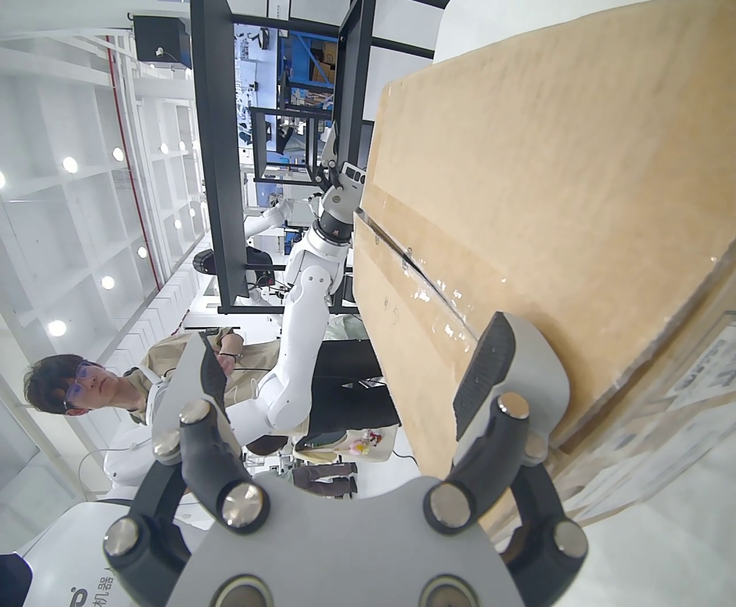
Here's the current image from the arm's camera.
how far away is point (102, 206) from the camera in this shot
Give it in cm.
About 346.9 centimetres from the camera.
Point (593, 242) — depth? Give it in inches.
Close to 3.1 inches.
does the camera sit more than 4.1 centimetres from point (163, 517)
yep
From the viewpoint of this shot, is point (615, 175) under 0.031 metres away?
nope
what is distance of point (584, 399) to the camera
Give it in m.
Approximately 0.084 metres.
